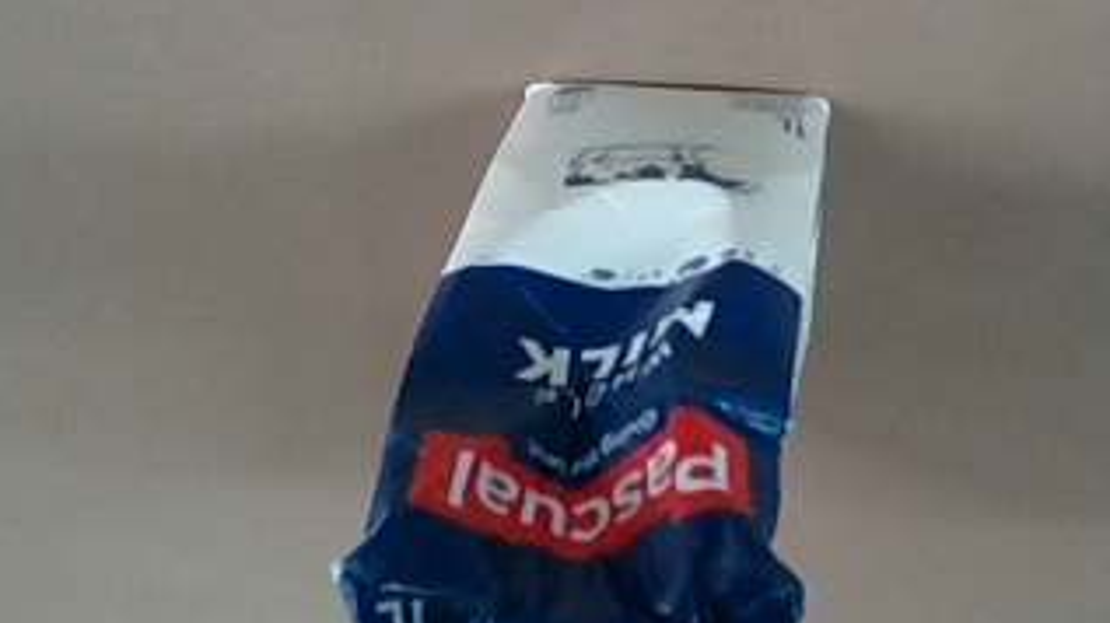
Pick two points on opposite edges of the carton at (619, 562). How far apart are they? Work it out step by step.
Physical size ≈ 5.4 cm
Opposite edges: (356, 551), (789, 570)
Apparent size = √((789 - 356)² + (570 - 551)²) = 433 px
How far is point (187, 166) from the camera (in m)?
0.346
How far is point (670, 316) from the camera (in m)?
0.216
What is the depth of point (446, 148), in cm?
33.9
